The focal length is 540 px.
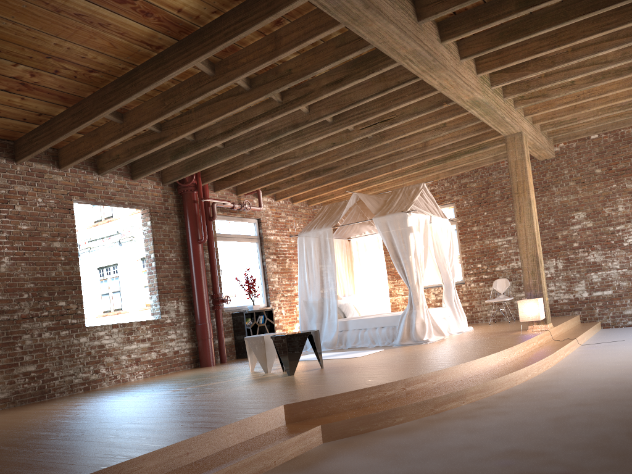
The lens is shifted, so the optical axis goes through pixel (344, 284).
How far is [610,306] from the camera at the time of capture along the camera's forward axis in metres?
10.3

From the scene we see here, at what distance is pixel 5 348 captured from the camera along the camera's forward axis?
21.9 ft

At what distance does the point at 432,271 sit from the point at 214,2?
8.45 meters

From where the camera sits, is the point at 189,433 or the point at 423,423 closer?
the point at 189,433

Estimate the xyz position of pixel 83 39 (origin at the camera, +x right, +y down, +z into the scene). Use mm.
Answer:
(-2431, -2279, 5079)

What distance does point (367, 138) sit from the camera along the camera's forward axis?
894 cm

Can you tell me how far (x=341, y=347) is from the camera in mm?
9281

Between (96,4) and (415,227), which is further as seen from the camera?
(415,227)

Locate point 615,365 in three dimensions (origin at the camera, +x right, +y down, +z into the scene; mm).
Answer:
(3123, 934, 6230)

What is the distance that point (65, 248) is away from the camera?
24.5ft

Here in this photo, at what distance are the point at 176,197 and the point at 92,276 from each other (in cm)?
2040

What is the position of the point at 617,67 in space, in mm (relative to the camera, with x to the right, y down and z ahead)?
(3760, -2977, 7486)

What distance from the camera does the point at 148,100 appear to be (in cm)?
651

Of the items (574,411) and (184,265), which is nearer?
(574,411)

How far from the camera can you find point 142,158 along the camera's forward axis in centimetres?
838

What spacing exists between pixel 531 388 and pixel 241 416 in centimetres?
298

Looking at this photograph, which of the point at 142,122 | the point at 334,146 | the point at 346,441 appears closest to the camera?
the point at 346,441

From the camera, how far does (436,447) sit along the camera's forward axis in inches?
150

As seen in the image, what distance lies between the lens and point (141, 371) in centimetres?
826

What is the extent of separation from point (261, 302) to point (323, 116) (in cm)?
467

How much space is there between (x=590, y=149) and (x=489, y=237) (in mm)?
2534

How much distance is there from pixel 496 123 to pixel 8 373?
24.0 ft

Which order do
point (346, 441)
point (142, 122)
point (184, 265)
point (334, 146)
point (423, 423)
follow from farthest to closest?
point (184, 265)
point (334, 146)
point (142, 122)
point (423, 423)
point (346, 441)
